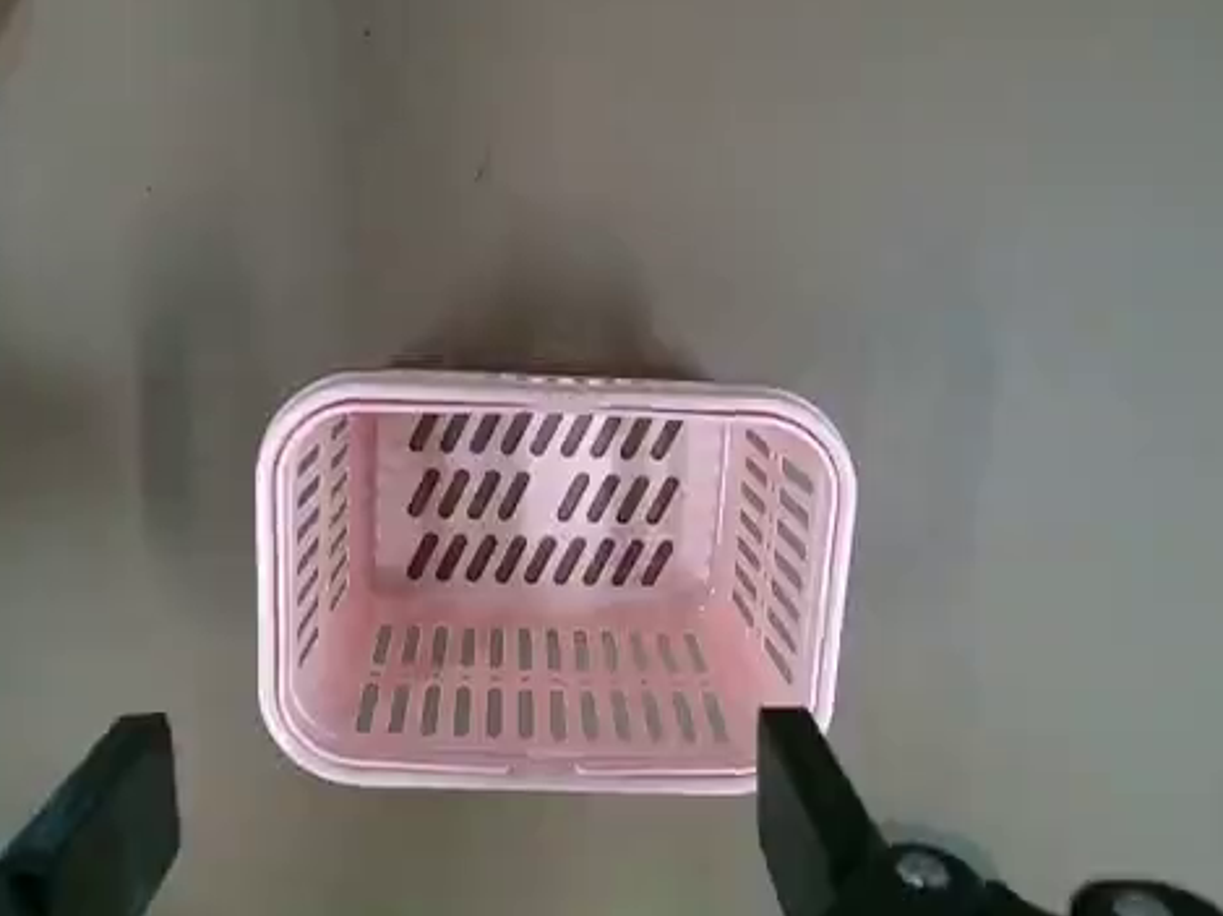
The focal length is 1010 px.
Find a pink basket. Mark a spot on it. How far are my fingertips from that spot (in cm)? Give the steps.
Where the fingertips would meet: pixel (474, 716), depth ≈ 15.6 cm
Pink basket: pixel (535, 580), depth ≈ 62.9 cm
Ahead = object depth - fingertip depth = 62.9 - 15.6 = 47.3 cm
Right of the fingertips ≈ 1.2 cm
Down from the fingertips ≈ 8.1 cm
Total distance = sqrt(ahead^2 + right^2 + down^2) = sqrt(47.3^2 + 1.2^2 + 8.1^2) = 48.0 cm
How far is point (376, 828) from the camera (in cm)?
66.0
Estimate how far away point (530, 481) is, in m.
0.62
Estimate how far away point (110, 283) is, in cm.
59.3
